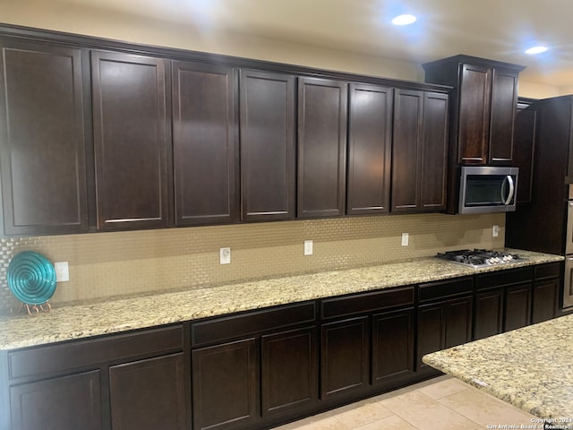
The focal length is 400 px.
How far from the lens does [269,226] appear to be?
3.23 meters

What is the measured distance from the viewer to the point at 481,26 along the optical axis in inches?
112

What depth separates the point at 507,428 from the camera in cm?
272

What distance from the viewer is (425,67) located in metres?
3.84

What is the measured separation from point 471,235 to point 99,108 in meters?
3.83

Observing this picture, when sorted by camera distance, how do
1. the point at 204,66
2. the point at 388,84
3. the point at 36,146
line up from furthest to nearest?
the point at 388,84
the point at 204,66
the point at 36,146

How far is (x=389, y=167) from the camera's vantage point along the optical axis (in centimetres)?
335

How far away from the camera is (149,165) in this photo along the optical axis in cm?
244

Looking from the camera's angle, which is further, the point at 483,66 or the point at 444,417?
the point at 483,66

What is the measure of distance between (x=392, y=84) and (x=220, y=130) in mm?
1543

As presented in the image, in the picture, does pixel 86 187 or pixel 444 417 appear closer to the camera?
pixel 86 187

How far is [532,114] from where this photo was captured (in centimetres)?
425

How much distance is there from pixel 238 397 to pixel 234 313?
55 cm

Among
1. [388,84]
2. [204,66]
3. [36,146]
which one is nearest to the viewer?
[36,146]

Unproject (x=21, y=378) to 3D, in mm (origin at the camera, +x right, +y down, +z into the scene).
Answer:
(-1287, 795, 1964)

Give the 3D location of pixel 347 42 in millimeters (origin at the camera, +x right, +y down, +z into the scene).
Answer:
(481, -1353, 3170)

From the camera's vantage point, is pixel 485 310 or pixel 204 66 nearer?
pixel 204 66

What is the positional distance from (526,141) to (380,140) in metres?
2.01

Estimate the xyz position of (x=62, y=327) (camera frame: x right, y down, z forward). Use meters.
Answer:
(-1.18, 0.59, 2.12)

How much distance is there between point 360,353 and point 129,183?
2.02 m

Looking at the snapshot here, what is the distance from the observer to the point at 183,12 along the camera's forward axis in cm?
255

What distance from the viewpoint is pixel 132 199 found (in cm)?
241

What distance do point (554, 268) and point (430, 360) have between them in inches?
122
